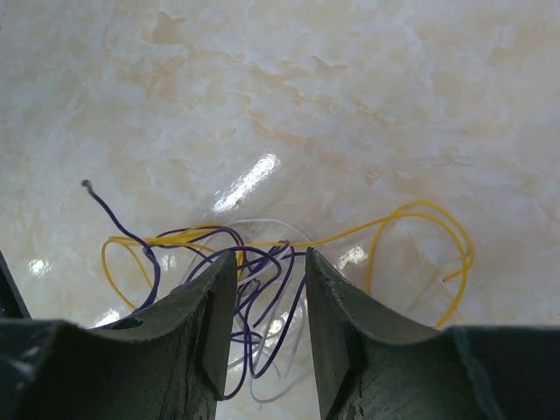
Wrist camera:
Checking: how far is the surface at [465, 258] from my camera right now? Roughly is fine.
Close to 0.19 meters.
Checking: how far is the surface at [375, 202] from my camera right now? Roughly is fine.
Close to 0.21 meters.
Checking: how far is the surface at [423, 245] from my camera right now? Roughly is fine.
Close to 0.20 meters.
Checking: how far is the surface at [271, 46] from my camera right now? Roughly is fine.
Close to 0.25 meters.
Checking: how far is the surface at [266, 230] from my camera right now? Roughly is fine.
Close to 0.23 meters.
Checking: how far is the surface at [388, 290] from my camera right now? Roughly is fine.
Close to 0.20 meters.
